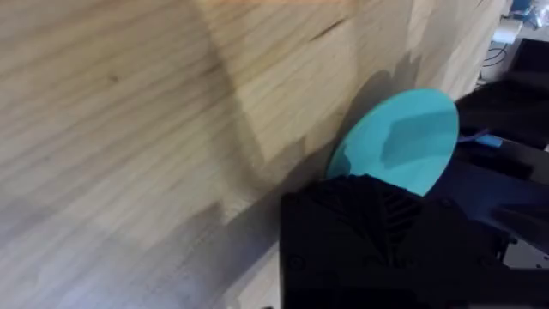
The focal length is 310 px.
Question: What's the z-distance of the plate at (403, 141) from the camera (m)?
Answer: 0.20 metres.

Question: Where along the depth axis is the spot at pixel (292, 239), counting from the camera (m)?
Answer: 0.14 metres.

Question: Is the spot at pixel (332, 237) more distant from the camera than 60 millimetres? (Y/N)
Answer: Y.

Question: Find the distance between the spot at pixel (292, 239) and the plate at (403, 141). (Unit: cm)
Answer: 11 centimetres.

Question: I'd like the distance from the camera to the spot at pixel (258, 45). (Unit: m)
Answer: 0.11 metres.

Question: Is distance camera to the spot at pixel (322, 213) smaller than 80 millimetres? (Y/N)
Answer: N.

